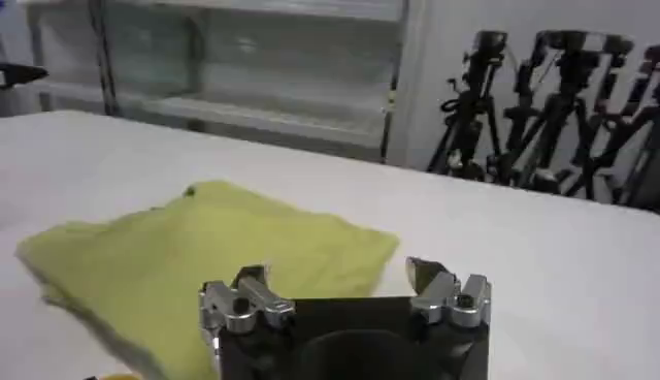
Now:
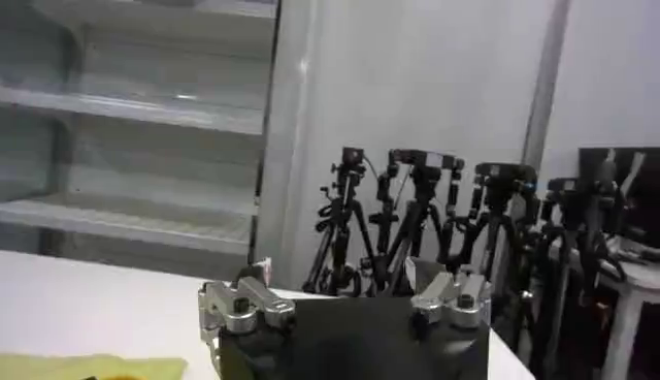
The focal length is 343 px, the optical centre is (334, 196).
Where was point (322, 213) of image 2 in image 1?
[444, 107]
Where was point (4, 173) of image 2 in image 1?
[162, 73]
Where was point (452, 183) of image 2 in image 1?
[609, 72]
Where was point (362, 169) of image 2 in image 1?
[501, 57]
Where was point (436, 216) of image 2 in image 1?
[582, 111]
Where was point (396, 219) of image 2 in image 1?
[535, 114]
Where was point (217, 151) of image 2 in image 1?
[337, 43]
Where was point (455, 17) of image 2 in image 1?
out of view
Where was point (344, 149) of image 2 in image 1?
[482, 33]
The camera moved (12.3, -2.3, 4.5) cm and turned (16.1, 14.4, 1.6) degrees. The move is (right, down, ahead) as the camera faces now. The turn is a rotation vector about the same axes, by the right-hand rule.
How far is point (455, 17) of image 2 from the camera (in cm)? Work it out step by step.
Same point in image 1: out of view, so can't triangulate
Depth ~ 149.7 cm
